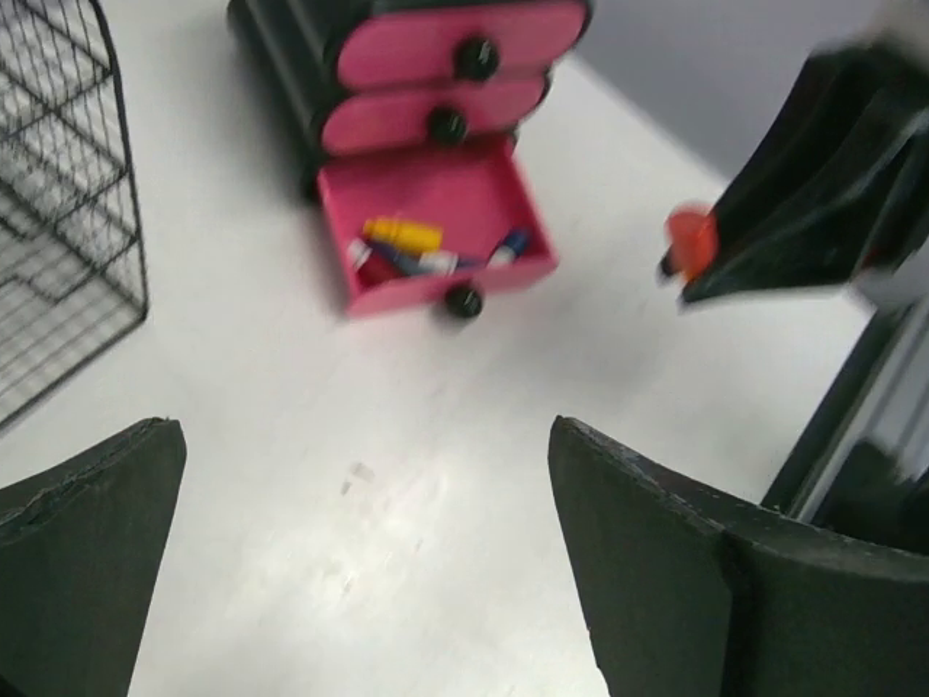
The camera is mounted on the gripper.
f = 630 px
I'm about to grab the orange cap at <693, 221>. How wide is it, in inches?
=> About 0.9 inches
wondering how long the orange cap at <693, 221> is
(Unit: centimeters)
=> About 3.7 centimeters
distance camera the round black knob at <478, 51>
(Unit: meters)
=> About 0.390 meters
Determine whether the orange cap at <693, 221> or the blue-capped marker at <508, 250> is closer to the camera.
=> The orange cap
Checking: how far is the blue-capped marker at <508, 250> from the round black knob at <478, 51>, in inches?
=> About 6.3 inches
